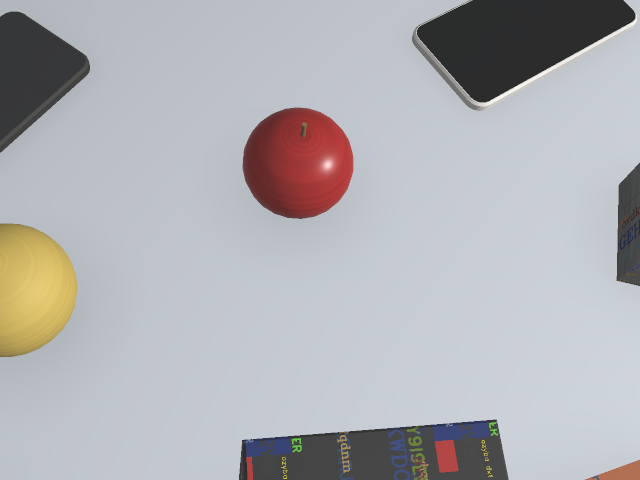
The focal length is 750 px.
What's the range from the camera to the spot at x=25, y=119 in centimeters?
That's 44.9 cm.

What's the range from the camera to the phone at x=515, y=42 in centimeters?
That's 51.7 cm.

What's the range from the camera to the spot at x=522, y=261 in centimeters?
That's 45.3 cm.

What's the range from the camera to the spot at x=283, y=471 in centimeters?
That's 19.0 cm.

